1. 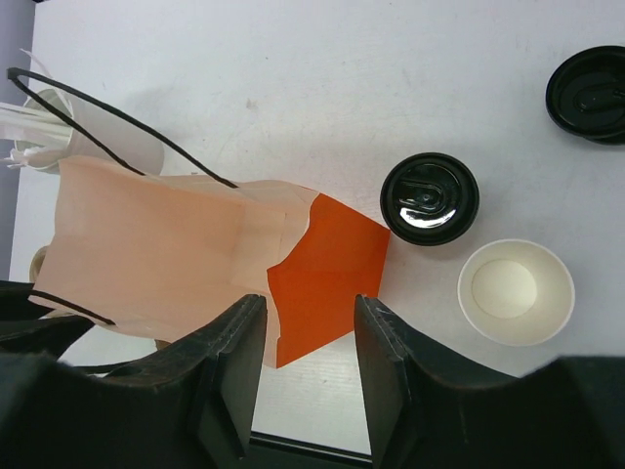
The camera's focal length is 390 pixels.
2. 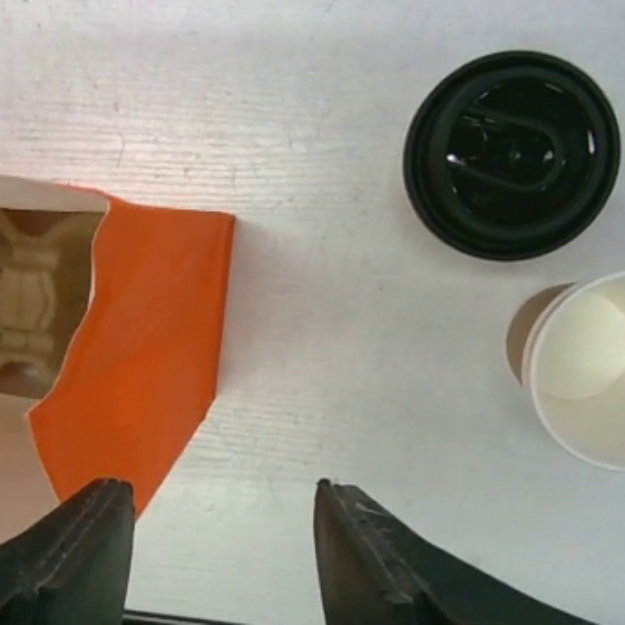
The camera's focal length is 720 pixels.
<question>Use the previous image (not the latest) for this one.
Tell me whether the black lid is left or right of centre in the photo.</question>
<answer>right</answer>
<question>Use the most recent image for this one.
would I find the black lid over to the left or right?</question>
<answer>right</answer>
